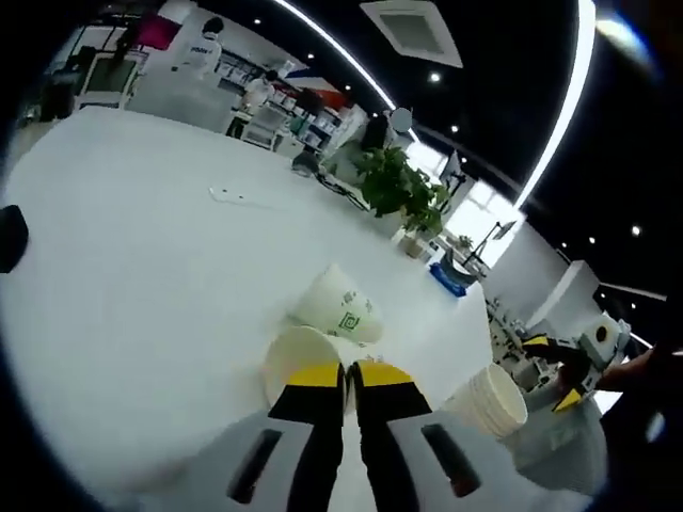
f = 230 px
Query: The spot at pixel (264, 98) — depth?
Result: 308.4 centimetres, roughly.
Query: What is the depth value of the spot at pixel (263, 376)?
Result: Estimated at 15.4 centimetres.
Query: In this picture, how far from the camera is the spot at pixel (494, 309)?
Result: Looks like 369.8 centimetres.
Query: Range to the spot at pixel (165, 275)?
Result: Close to 16.2 centimetres.
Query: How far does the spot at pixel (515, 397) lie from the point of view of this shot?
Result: That's 13.8 centimetres.
